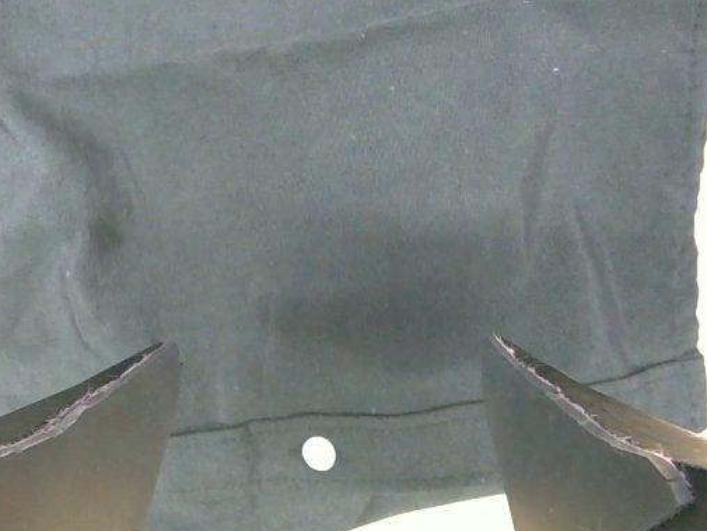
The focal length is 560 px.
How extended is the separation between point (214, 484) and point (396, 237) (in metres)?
0.126

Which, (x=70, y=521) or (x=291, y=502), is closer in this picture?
(x=70, y=521)

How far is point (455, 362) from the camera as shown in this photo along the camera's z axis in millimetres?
206

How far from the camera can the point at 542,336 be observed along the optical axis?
7.93 inches

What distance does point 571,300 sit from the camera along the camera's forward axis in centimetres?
19.8

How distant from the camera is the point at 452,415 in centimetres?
21.1

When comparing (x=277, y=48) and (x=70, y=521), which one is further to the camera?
(x=277, y=48)

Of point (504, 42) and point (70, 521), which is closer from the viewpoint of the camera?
point (70, 521)

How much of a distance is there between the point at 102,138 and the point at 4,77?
0.038 m

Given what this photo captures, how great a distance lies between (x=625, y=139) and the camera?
0.603 ft

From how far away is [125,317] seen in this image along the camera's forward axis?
0.681 feet

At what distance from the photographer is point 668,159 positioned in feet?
0.605

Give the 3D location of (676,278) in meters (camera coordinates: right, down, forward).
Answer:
(0.114, 0.004, 0.194)

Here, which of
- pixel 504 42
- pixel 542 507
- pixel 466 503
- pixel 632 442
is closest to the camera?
pixel 632 442

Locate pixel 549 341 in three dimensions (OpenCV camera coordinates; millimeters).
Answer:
(72, 28, 201)

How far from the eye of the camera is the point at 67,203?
0.198 meters

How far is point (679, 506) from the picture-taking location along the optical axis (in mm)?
61

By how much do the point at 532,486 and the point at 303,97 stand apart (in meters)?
0.136

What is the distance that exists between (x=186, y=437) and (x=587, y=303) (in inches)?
6.35

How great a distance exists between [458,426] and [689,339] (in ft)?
0.294

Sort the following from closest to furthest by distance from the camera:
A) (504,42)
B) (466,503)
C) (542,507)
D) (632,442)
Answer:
(632,442)
(542,507)
(504,42)
(466,503)

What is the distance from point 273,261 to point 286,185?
1.08 inches

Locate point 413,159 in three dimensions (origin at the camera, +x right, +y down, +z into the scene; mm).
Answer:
(20, -36, 189)
